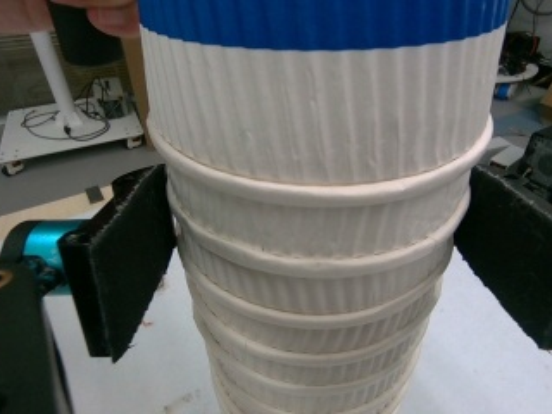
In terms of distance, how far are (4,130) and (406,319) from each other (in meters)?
2.731

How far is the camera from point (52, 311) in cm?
39.4

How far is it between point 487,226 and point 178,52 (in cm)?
8.0

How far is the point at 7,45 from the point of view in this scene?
7.027 ft

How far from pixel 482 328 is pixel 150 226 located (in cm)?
37.5

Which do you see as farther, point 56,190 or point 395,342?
point 56,190

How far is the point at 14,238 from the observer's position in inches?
3.22

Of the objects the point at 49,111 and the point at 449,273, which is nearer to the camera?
the point at 449,273

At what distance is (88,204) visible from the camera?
0.558 metres

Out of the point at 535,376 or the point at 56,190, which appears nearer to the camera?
the point at 535,376

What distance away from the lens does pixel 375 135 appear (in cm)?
6.1

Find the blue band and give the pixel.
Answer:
(325, 23)

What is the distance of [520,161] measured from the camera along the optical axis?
1.465 meters

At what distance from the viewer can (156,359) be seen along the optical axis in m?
0.346

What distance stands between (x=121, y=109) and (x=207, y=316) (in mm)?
2314

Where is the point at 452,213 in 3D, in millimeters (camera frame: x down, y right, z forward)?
(1, 40, 83)

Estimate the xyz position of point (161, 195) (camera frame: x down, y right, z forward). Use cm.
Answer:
(-0.3, -3.0, 9.9)

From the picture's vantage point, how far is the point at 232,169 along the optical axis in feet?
0.221
